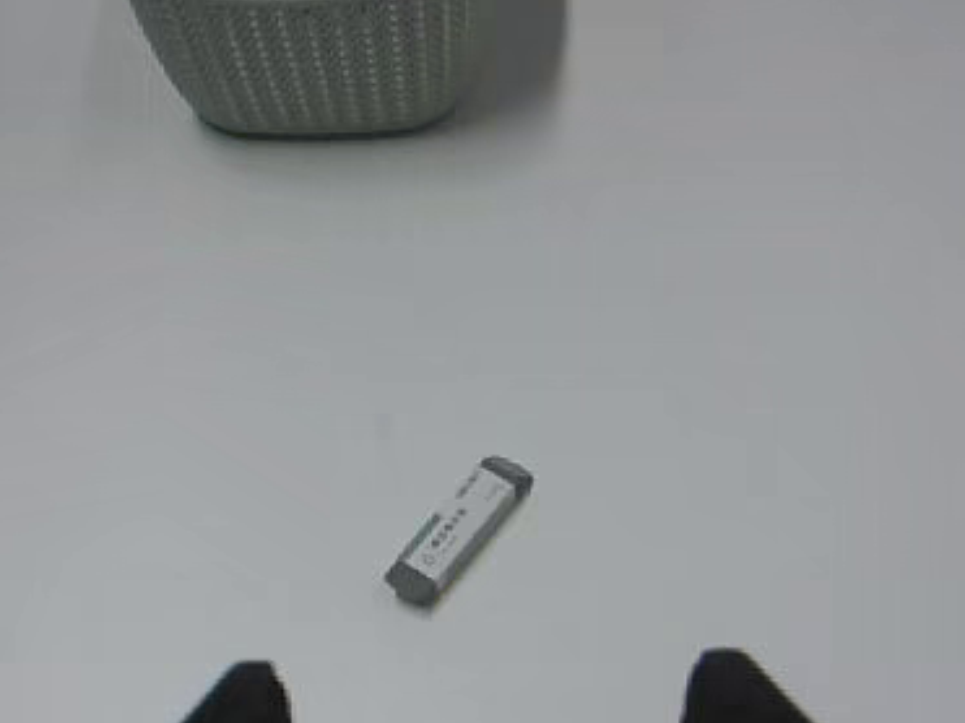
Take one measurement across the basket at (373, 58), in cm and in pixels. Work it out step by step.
Physical span ≈ 13.2 cm
Opposite edges: (141, 24), (485, 24)
Apparent span = 485 − 141 = 344 px
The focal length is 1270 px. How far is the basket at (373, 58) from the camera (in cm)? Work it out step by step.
Depth = focal length × physical span / apparent span = 1270 × 13.2 / 344 = 48.7 cm
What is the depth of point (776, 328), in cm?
46.4
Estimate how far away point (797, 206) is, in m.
0.501
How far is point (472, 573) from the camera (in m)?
0.408
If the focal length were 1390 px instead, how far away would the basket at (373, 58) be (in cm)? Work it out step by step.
Depth = focal length × physical span / apparent span = 1390 × 13.2 / 344 = 53.3 cm
